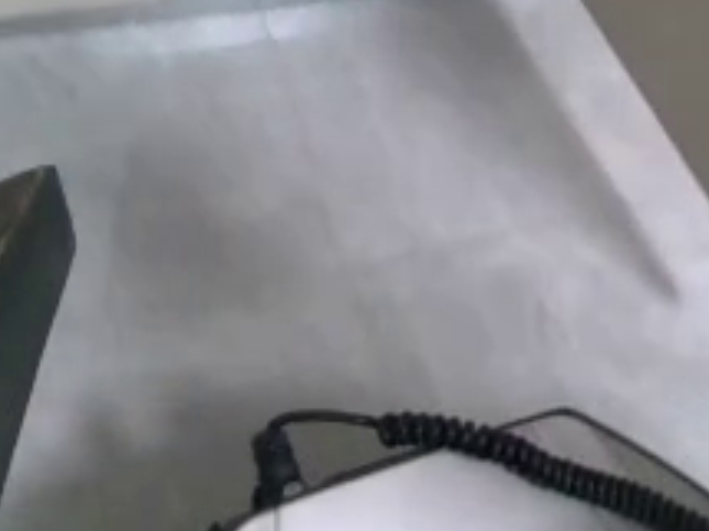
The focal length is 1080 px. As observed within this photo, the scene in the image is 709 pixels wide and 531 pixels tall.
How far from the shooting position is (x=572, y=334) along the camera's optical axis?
37.89 inches

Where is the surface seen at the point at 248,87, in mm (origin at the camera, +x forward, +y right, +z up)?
(890, -86, 147)

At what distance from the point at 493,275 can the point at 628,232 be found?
15.2cm

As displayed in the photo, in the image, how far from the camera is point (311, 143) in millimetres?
904

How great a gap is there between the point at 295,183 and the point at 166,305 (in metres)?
0.15

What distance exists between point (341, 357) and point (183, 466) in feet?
0.50

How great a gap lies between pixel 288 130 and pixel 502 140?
0.664ft

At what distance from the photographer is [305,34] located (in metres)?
0.92

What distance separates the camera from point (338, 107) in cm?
91.7

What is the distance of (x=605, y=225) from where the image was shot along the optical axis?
39.23 inches

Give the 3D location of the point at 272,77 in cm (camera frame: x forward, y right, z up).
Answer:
(89.9, -6.7, 15.7)

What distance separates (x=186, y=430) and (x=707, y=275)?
1.695ft

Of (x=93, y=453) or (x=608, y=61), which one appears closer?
(x=93, y=453)

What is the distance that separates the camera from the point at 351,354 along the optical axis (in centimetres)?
89.0

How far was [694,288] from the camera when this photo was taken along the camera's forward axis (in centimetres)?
101.6

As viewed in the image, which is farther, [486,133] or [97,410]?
[486,133]

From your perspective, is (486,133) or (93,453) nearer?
(93,453)

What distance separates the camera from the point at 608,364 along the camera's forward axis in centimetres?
97.0

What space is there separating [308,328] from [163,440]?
14.5cm

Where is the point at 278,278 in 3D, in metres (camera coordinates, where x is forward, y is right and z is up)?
(0.878, -0.060, -0.010)

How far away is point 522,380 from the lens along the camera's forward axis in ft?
3.07
